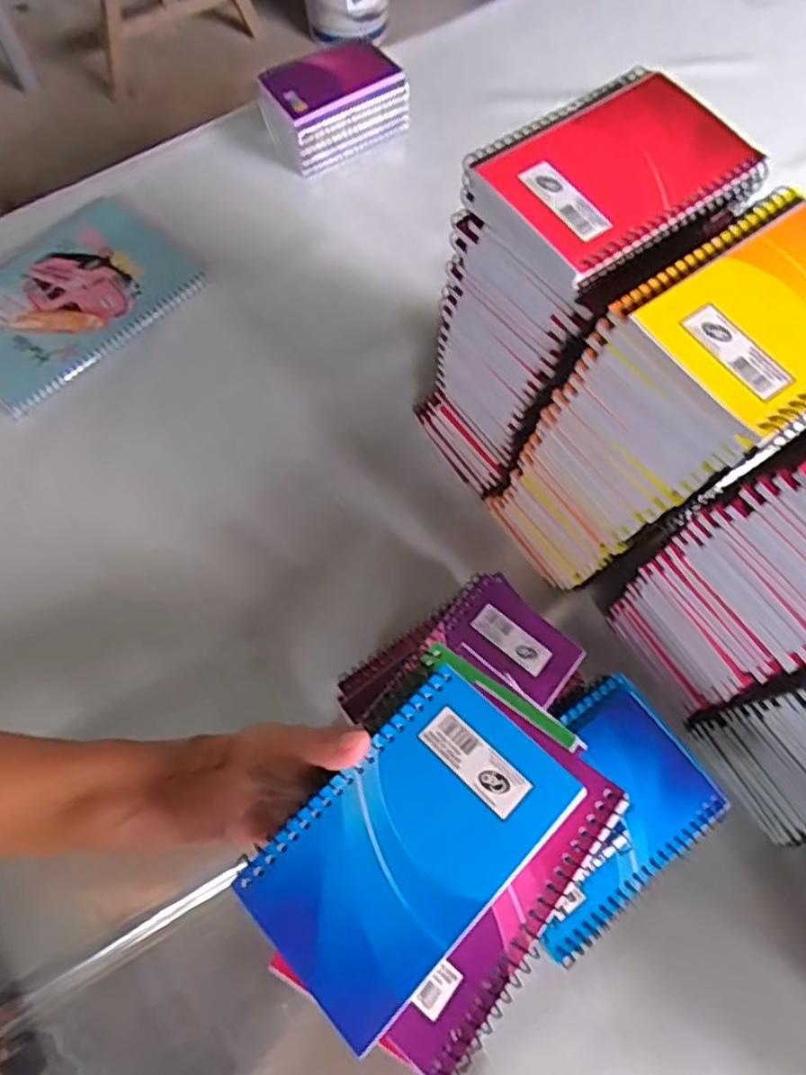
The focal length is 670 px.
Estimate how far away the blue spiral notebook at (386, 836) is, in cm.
28.2
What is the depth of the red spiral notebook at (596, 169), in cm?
33.8
